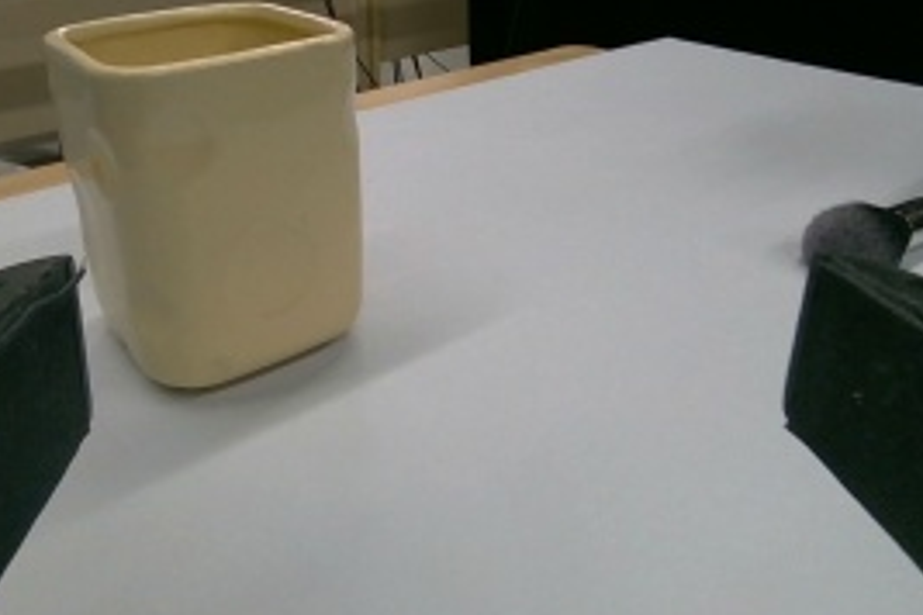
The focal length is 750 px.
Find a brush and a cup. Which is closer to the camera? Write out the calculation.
Brush: pixel (921, 212), depth ≈ 30.7 cm
Cup: pixel (212, 191), depth ≈ 21.7 cm
Depths: 21.7 < 30.7
Closer: cup
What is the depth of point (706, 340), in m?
0.27
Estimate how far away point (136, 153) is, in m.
0.20
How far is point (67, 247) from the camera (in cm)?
35.0
